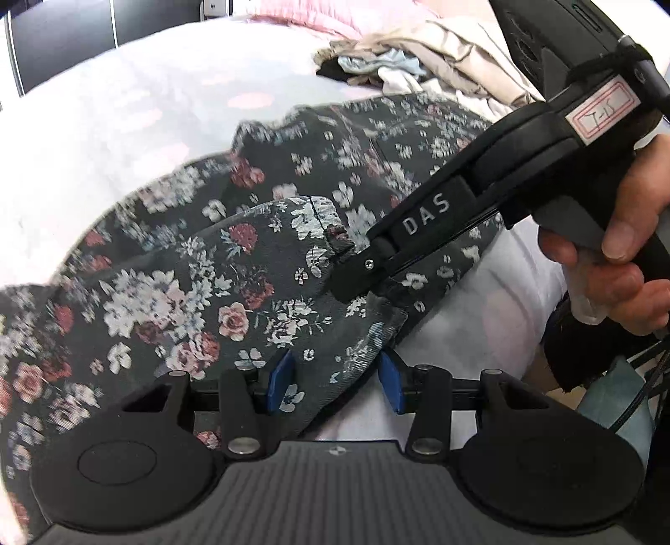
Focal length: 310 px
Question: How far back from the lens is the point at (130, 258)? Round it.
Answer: Approx. 19 cm

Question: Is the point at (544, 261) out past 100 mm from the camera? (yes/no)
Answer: Yes

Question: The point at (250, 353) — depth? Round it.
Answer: Approx. 17 cm

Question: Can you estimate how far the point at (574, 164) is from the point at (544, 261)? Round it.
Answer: Approx. 25 cm

